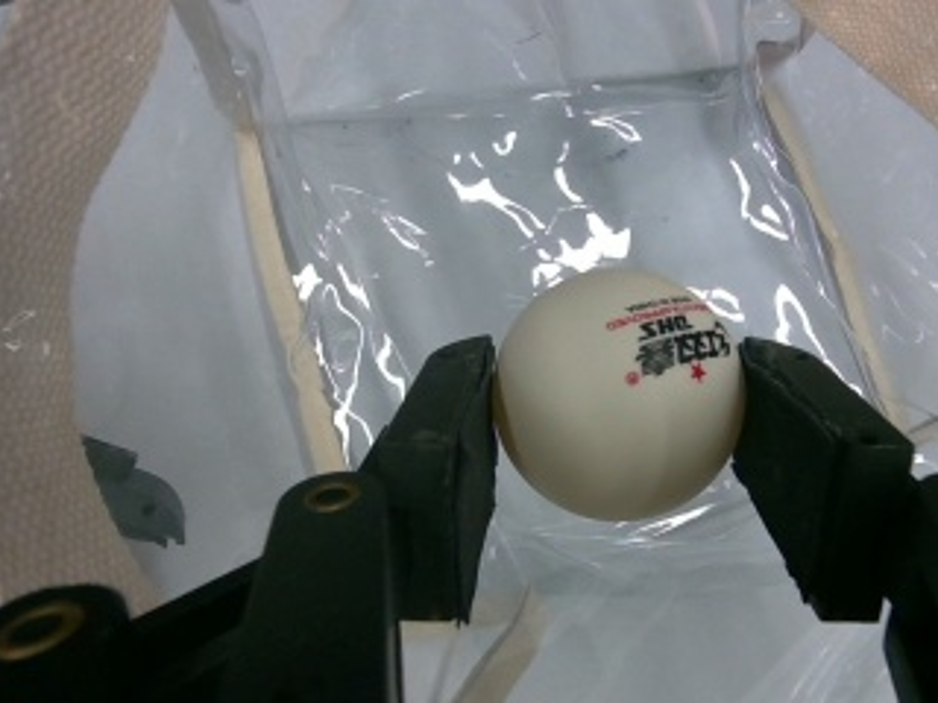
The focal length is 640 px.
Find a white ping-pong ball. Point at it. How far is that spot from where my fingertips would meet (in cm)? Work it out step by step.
Where the fingertips would meet: at (615, 387), depth: about 11.2 cm
White ping-pong ball: at (619, 396), depth: about 8.1 cm
Ahead = object depth - fingertip depth = 8.1 - 11.2 = -3.1 cm
Right of the fingertips: about -0.2 cm
Down from the fingertips: about -0.1 cm
Distance = sqrt(ahead^2 + right^2 + down^2) = sqrt((-3.1)^2 + (-0.2)^2 + (-0.1)^2) = 3.1 cm
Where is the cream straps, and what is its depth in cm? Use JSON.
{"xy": [36, 265], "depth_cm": 9.9}
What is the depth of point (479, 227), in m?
0.269
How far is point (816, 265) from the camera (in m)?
0.302
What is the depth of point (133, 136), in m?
0.246
